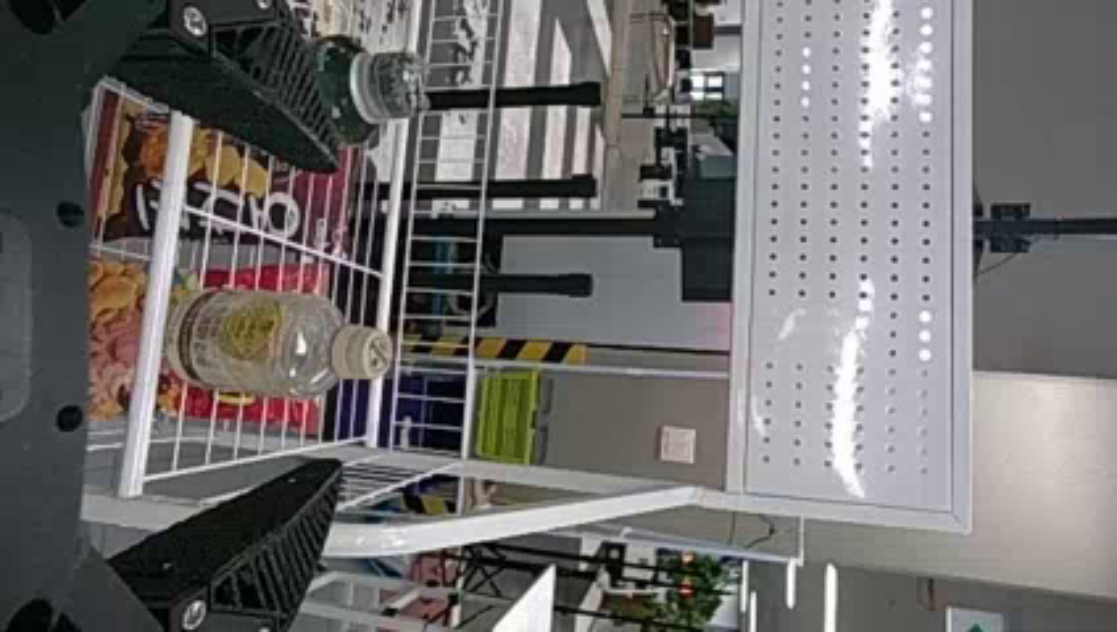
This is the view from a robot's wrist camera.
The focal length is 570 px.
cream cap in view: true
